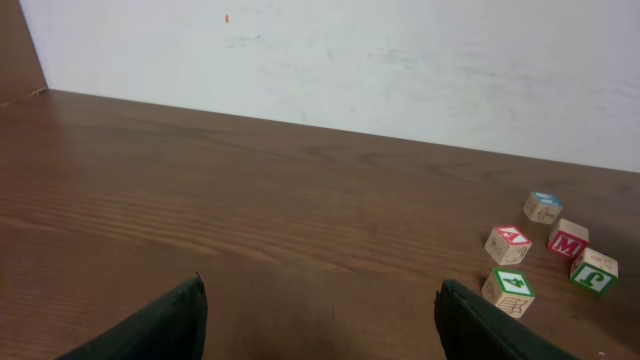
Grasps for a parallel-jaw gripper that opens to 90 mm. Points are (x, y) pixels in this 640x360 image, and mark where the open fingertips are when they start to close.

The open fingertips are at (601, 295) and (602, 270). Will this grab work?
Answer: Yes

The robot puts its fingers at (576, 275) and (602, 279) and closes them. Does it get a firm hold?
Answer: No

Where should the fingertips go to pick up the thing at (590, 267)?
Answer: [[560, 262], [617, 289]]

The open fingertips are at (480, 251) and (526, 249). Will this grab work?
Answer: Yes

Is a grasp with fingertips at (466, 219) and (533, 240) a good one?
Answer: No

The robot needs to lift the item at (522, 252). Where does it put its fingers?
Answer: [[468, 239], [540, 260]]

